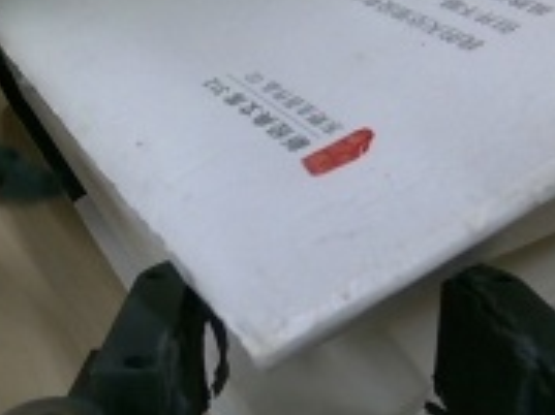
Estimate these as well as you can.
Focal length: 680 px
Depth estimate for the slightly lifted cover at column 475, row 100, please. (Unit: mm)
About 79 millimeters from the camera.

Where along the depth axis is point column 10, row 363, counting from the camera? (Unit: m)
I'd say 0.144 meters.

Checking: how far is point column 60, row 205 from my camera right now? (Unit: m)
Around 0.172 meters.

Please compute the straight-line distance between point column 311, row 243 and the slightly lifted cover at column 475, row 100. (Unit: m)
Approximately 0.027 meters.

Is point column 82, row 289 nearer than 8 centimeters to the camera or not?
No.

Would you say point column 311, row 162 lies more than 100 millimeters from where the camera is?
No.

